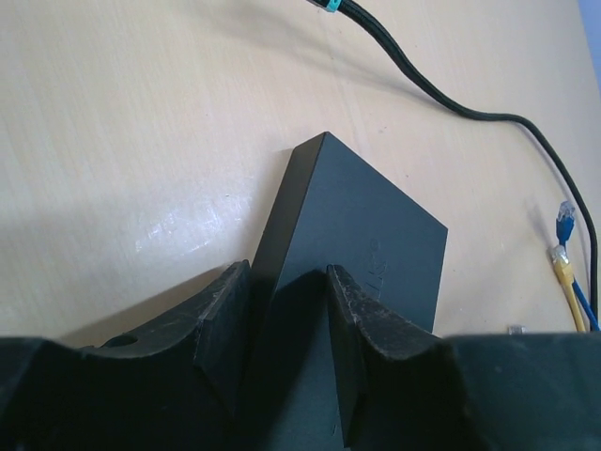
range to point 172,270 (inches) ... 5
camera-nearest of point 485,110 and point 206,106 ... point 206,106
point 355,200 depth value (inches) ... 6
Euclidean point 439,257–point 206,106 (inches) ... 5
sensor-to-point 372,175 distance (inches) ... 7
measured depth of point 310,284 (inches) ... 5
